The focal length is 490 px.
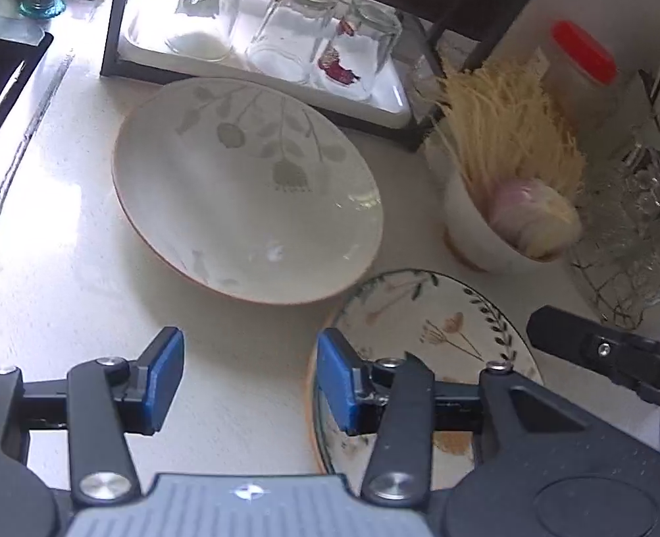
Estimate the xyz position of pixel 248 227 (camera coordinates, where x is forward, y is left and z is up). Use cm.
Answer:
(32.0, 5.3, 2.7)

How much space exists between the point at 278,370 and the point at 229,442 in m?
0.05

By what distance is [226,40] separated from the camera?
401 millimetres

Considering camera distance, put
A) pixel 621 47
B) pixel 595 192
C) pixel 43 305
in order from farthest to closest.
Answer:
pixel 621 47 → pixel 595 192 → pixel 43 305

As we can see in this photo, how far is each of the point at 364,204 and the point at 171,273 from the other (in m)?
0.14

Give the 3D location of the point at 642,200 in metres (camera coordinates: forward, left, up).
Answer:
(0.417, -0.316, 0.058)

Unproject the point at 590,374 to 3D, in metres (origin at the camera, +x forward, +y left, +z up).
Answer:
(0.424, -0.256, -0.106)

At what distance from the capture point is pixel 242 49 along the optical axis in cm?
41.2

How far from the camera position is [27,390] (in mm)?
86

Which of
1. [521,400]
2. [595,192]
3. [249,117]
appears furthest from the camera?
[595,192]

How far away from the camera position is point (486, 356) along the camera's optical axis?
32.9cm

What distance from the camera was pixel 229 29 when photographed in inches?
15.60

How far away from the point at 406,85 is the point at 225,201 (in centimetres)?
26.0

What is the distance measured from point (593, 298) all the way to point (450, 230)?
224mm

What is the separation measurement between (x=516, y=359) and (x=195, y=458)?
0.22 m

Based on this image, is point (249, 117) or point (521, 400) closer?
point (521, 400)

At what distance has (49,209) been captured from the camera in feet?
0.86

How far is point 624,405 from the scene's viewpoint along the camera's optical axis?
16.94 inches

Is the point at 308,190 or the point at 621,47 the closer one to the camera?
the point at 308,190

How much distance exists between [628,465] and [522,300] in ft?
1.26

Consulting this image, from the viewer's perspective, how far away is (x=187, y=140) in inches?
12.85

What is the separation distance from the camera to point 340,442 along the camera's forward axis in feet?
0.88

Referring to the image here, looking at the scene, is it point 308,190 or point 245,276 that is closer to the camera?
point 245,276
